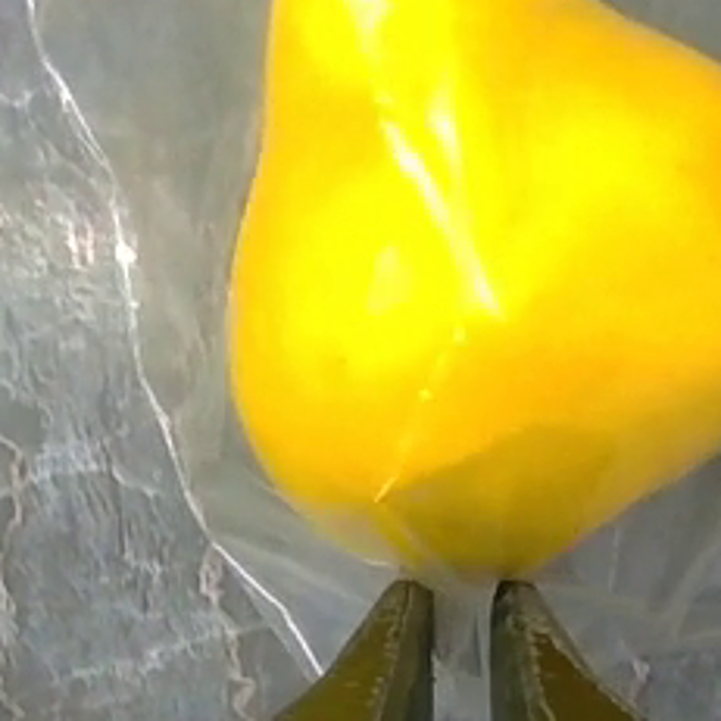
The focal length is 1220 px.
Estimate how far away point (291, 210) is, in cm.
13.5
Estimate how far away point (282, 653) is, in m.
0.205
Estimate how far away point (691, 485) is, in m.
0.195
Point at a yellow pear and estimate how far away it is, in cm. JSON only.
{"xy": [541, 235], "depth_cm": 12.2}
